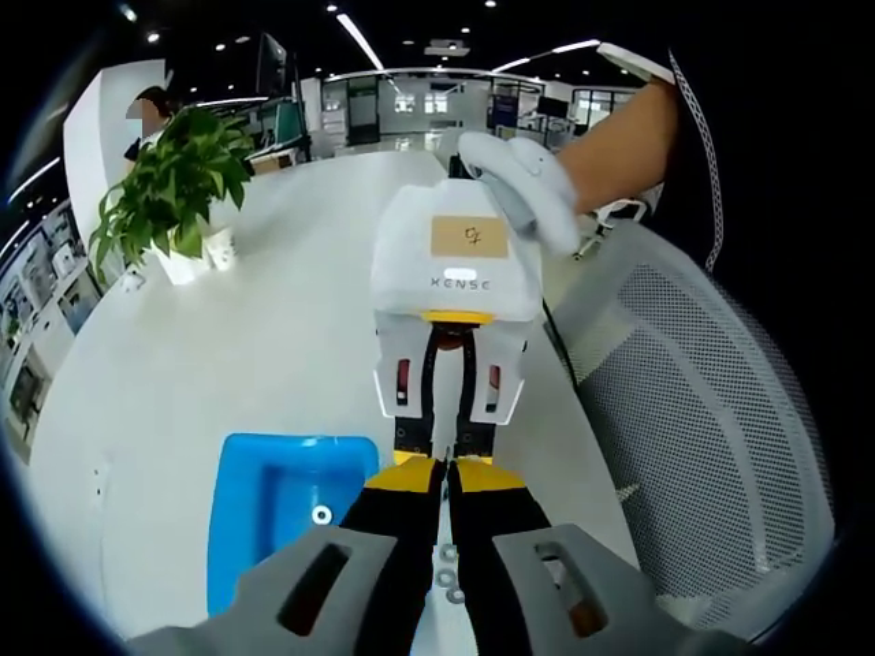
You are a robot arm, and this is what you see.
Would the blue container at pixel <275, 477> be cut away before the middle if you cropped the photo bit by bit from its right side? No.
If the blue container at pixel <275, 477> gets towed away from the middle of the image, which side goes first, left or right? Left.
